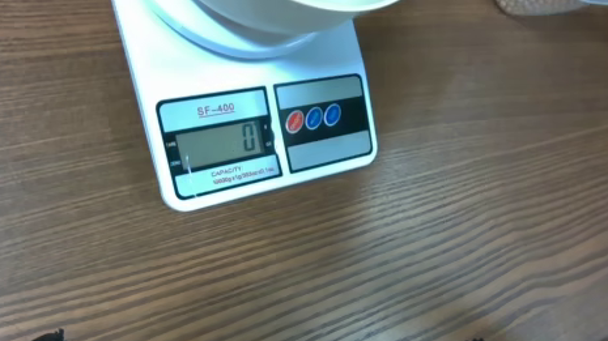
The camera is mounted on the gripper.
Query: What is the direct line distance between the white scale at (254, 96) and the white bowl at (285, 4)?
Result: About 7.9 cm.
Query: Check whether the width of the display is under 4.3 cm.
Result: yes
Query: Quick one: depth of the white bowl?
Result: Somewhere near 17.7 cm.
